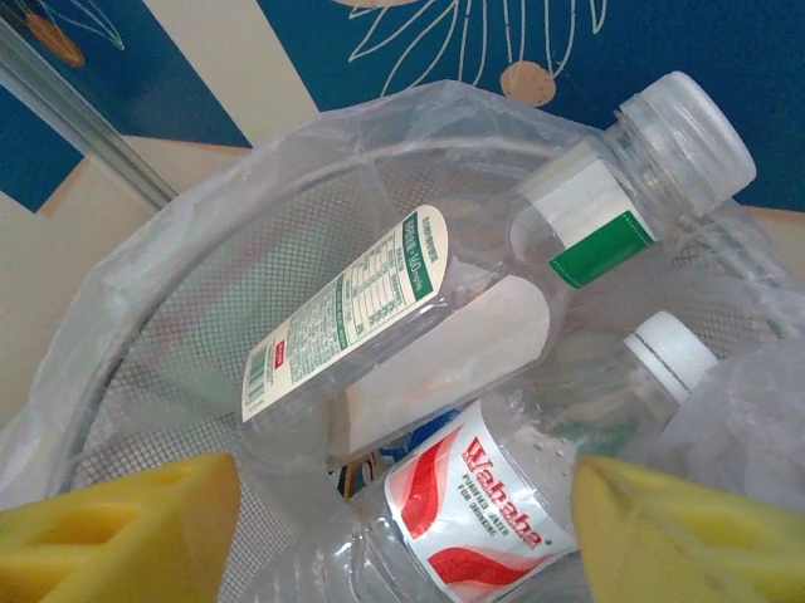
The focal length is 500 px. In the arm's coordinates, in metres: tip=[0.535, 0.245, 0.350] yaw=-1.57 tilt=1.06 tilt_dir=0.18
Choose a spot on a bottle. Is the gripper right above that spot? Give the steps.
Bottle: at (454, 304)
Where the gripper would land: (482, 535)
Offset right in the picture ~ 0.004 m
Offset up in the picture ~ 0.061 m
Picture right, in the arm's axes = (cos(yaw), sin(yaw)) = (cos(-1.57), sin(-1.57)) = (0.001, -1.000)
Picture up, in the arm's axes = (-sin(yaw), cos(yaw)) = (1.000, 0.001)
Move = offset right * picture right + offset up * picture up = 0.004 * (0.001, -1.000) + 0.061 * (1.000, 0.001) = (0.061, -0.004) m
Goal = tip + move = (0.535, 0.245) + (0.061, -0.004) = (0.596, 0.241) m
Distance to move = sqrt(0.061**2 + (-0.004)**2) = 0.061 m
Lined up (within 0.02 m)? 0.061 >= 0.02, so no
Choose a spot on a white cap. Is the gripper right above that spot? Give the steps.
White cap: at (681, 122)
Where the gripper would land: (482, 535)
Offset right in the picture ~ 0.074 m
Offset up in the picture ~ 0.091 m
Picture right, in the arm's axes = (cos(yaw), sin(yaw)) = (cos(-1.57), sin(-1.57)) = (0.001, -1.000)
Picture up, in the arm's axes = (-sin(yaw), cos(yaw)) = (1.000, 0.001)
Move = offset right * picture right + offset up * picture up = 0.074 * (0.001, -1.000) + 0.091 * (1.000, 0.001) = (0.091, -0.074) m
Goal = tip + move = (0.535, 0.245) + (0.091, -0.074) = (0.626, 0.171) m
Distance to move = sqrt(0.091**2 + (-0.074)**2) = 0.117 m
Lined up (within 0.02 m)? 0.117 >= 0.02, so no
